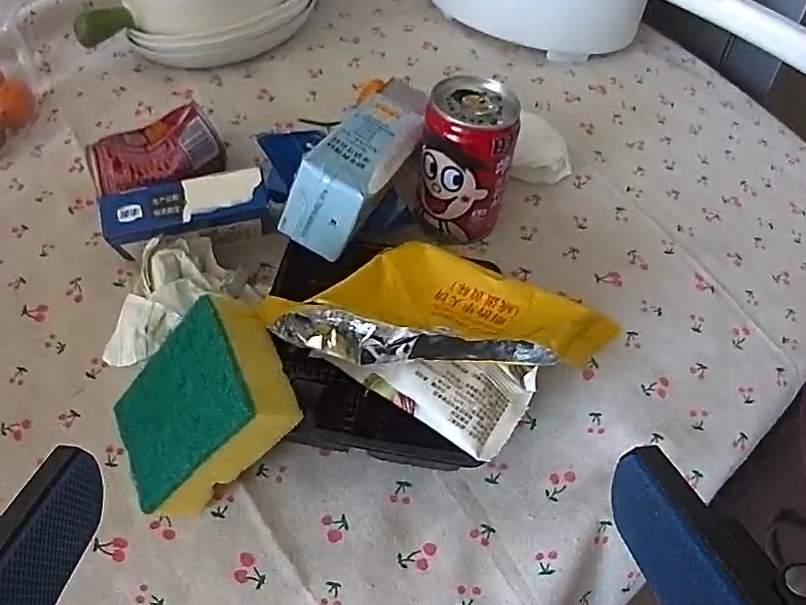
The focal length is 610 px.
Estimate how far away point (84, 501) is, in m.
0.098
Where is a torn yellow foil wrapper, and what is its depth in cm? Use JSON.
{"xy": [460, 309], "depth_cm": 27.6}
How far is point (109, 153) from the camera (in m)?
0.348
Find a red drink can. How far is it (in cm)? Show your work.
Location: (465, 164)
Edges: (421, 151), (511, 167)
Size in the image = √((511 − 421)² + (167 − 151)²) = 91 px
Physical size ≈ 4.9 cm
Distance = focal length × physical size ÷ size in the image = 610 × 4.9 ÷ 91 = 32.8 cm
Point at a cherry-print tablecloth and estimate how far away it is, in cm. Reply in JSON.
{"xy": [341, 603], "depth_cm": 24.1}
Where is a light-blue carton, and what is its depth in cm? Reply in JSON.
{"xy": [346, 179], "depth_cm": 28.3}
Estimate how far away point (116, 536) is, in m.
0.252
